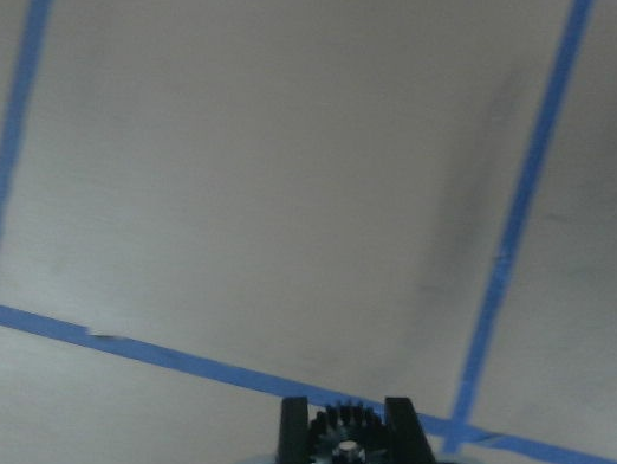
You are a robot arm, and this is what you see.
camera to the point at (25, 159) distance pls 25.9 cm
camera to the point at (545, 406) distance pls 28.6 cm
camera to the point at (137, 198) distance pls 26.4 cm
camera to the point at (76, 189) distance pls 26.2 cm
